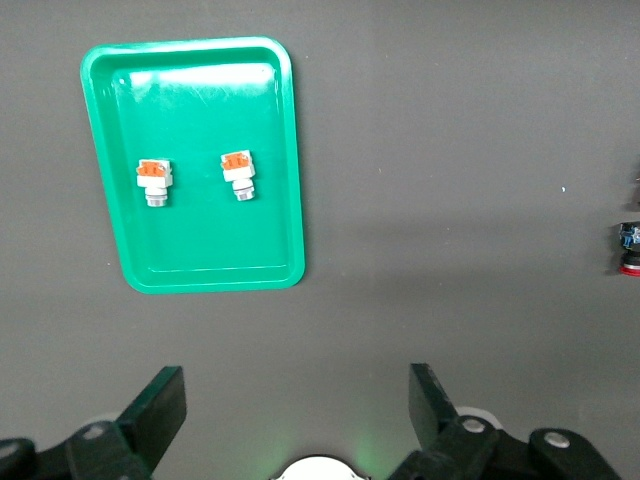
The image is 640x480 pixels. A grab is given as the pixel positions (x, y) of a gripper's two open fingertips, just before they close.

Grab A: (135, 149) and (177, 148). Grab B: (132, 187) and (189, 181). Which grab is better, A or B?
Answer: B

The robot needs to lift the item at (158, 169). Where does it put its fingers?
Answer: [[151, 154], [159, 208]]

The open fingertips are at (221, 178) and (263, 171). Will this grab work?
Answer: Yes

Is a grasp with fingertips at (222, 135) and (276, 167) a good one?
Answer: No

